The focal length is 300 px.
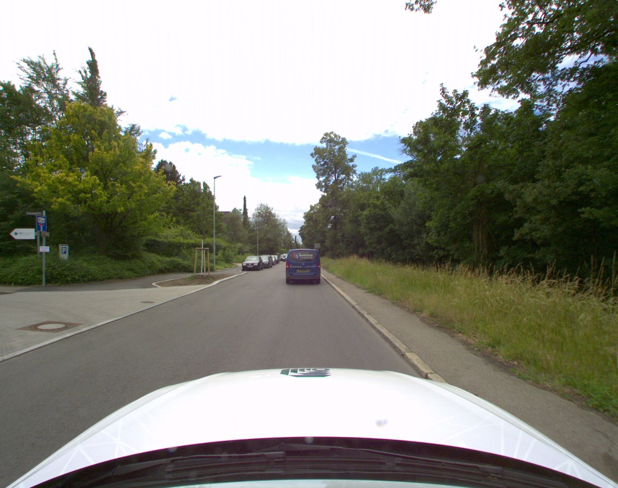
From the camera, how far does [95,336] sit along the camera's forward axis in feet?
18.5

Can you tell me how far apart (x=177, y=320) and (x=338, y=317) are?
12.8 feet

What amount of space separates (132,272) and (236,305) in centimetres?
1146

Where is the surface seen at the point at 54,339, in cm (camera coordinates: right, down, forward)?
(-462, 171, 526)

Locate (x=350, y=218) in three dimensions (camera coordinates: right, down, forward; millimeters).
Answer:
(6540, -3993, 48416)

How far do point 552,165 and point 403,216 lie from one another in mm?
15708

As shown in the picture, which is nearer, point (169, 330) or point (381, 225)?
point (169, 330)

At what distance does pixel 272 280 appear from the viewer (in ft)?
59.3

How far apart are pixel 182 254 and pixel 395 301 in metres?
21.0

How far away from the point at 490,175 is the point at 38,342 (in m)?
17.5

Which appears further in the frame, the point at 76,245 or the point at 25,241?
the point at 76,245

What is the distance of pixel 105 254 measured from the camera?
657 inches

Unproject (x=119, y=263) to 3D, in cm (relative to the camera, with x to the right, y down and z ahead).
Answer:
(-1096, 113, 1701)

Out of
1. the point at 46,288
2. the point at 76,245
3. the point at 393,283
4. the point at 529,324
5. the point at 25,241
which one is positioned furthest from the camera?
the point at 76,245

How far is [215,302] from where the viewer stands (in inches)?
384

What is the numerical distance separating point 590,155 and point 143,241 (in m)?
20.8

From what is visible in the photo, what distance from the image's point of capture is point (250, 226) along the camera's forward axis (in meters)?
73.9

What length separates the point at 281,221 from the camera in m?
75.8

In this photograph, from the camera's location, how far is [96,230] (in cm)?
1821

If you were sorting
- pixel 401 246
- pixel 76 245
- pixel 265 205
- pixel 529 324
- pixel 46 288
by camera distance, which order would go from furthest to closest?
pixel 265 205 > pixel 401 246 > pixel 76 245 > pixel 46 288 > pixel 529 324

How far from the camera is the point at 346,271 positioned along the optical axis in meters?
18.9

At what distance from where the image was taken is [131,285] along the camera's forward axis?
1323 centimetres

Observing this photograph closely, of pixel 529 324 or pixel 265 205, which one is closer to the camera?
pixel 529 324
